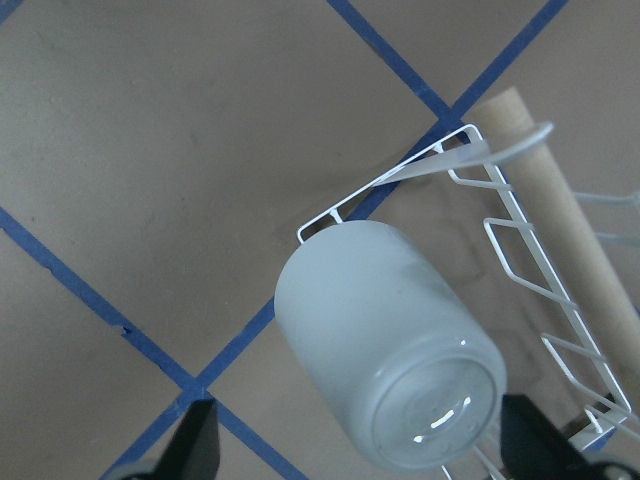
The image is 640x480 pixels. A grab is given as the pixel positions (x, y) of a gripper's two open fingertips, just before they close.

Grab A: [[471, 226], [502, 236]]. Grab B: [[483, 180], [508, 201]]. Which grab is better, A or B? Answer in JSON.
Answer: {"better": "A", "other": "slips"}

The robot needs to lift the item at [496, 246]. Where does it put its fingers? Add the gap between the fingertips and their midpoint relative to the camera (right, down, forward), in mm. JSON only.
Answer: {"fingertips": [[477, 249], [508, 201]], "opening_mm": 37, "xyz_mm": [109, -9, 296]}

